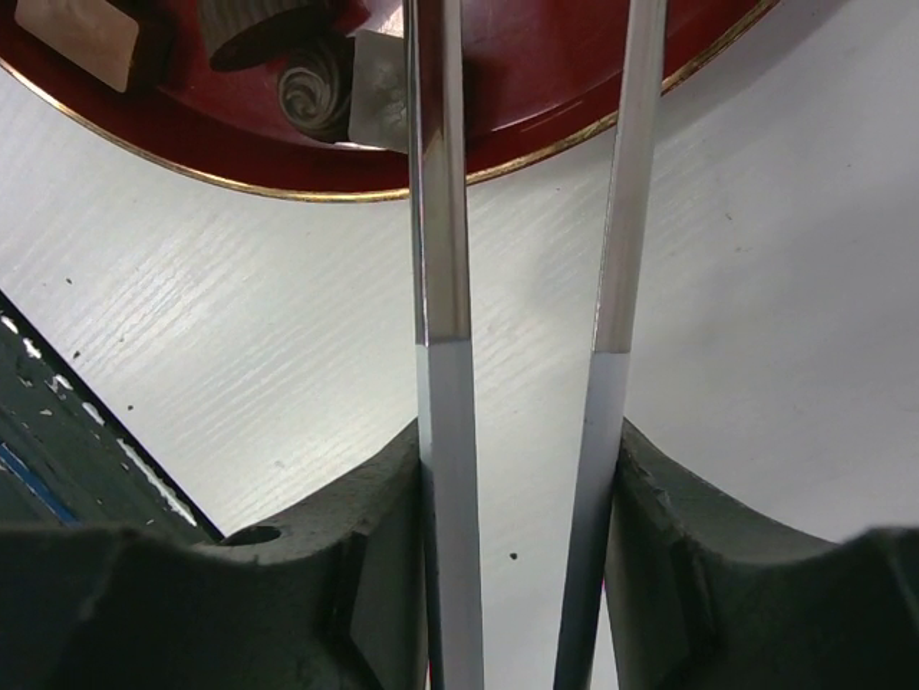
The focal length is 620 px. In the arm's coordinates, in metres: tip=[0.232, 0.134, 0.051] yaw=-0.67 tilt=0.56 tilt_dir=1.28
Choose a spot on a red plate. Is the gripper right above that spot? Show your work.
Red plate: pixel (540, 43)
Going straight down, the gripper lands at: (555, 348)
Error right in the image ≈ -0.004 m
Error up in the image ≈ 0.085 m
Image right, in the arm's axes = (cos(yaw), sin(yaw)) = (cos(-0.67), sin(-0.67)) = (0.784, -0.621)
Image up, in the arm's axes = (-sin(yaw), cos(yaw)) = (0.621, 0.784)
Move = error right × image right + error up × image up = -0.004 × (0.784, -0.621) + 0.085 × (0.621, 0.784) = (0.050, 0.069) m
Goal = tip + move = (0.232, 0.134) + (0.050, 0.069) = (0.282, 0.203) m
Length of the move = √(0.050² + 0.069²) = 0.085 m
Lined up (within 0.02 m)? 0.085 ≥ 0.02, so no
